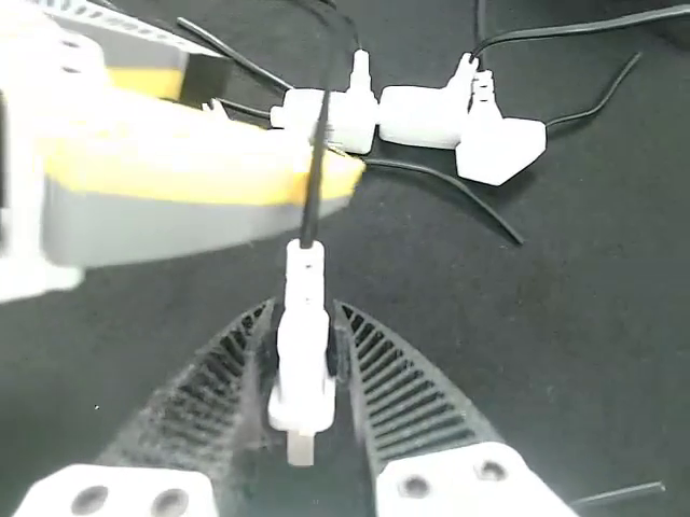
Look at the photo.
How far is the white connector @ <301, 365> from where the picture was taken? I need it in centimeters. 10.9 cm
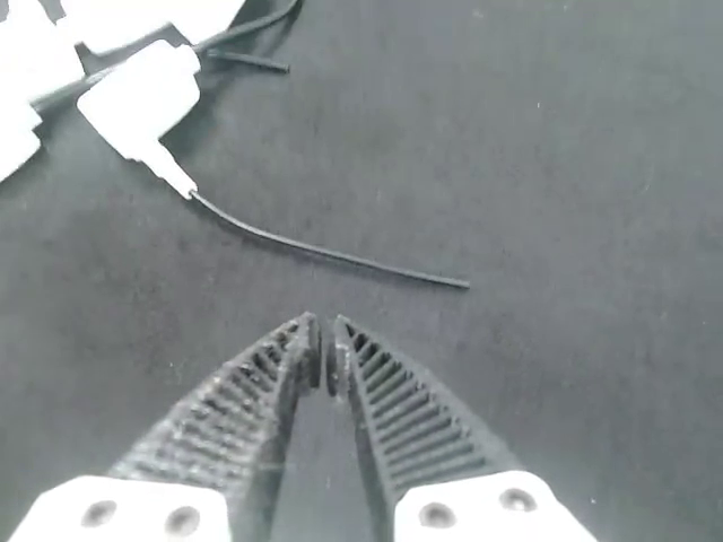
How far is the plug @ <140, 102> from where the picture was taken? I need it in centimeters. 23.4 cm
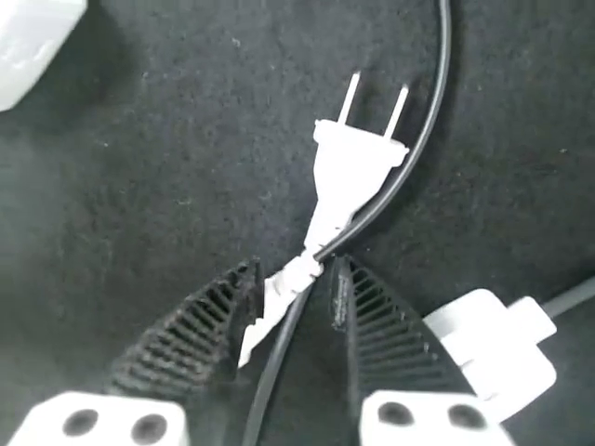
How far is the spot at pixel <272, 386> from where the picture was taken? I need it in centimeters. 15.0 cm
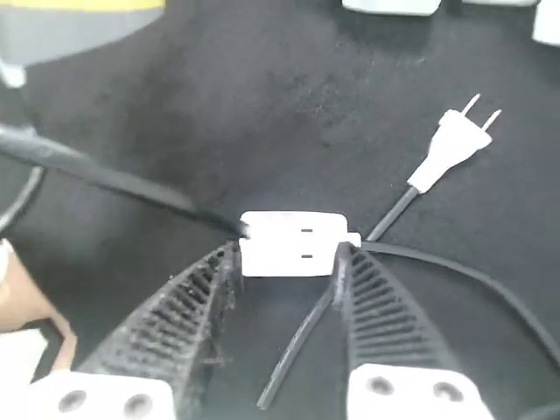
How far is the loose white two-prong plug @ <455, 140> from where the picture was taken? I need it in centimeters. 19.4 cm
